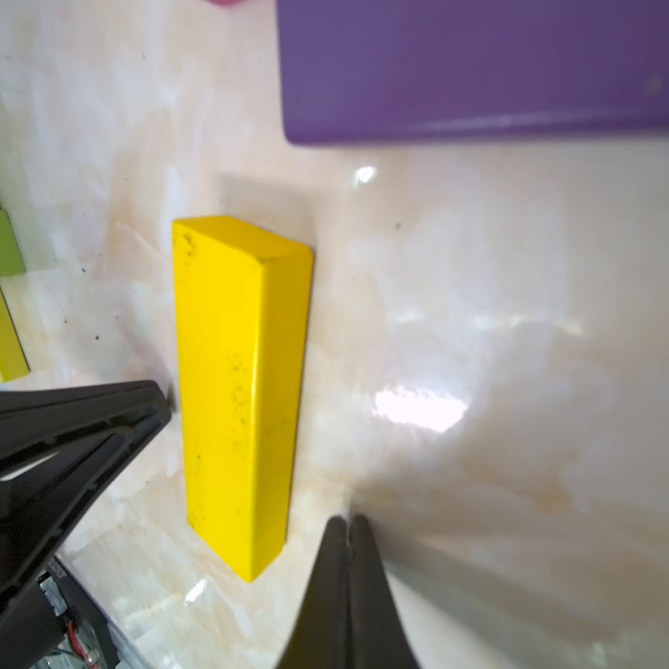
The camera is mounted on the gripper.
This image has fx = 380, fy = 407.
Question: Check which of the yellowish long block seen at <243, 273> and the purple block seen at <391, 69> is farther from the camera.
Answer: The yellowish long block

